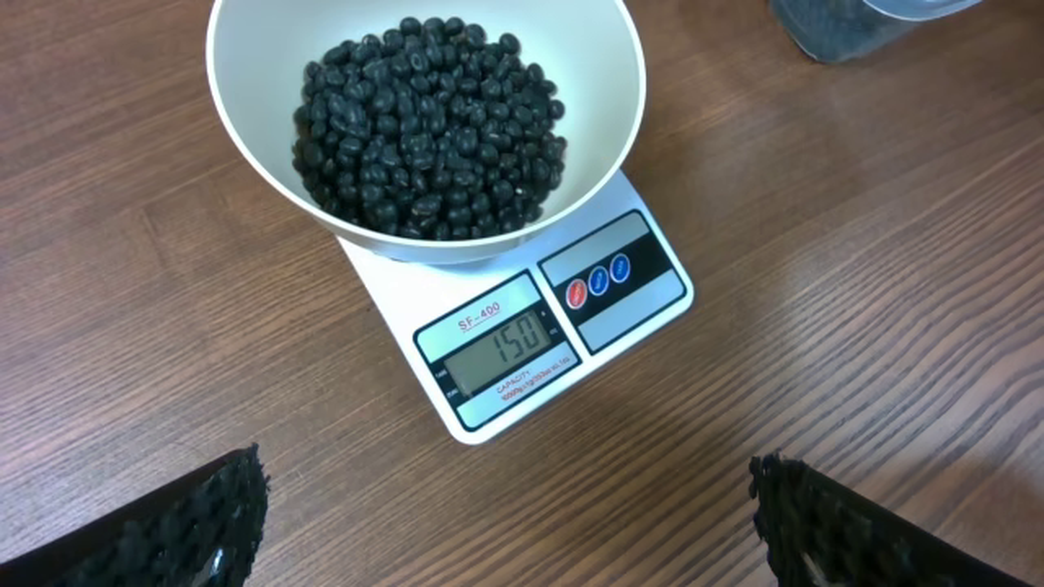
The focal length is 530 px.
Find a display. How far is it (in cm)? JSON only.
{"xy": [516, 341], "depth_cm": 26.5}
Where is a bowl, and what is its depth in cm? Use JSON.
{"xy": [269, 35], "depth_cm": 22.2}
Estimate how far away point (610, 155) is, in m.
0.221
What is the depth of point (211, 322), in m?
0.260
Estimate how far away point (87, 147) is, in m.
0.275
